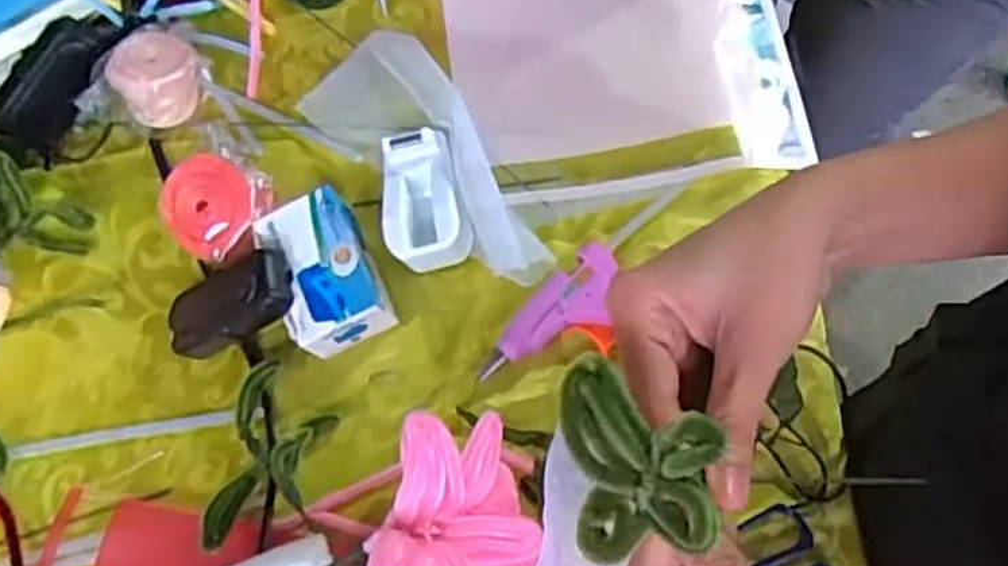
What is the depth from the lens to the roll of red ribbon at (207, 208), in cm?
65.6
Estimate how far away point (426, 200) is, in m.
0.64
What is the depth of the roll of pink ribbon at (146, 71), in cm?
69.4
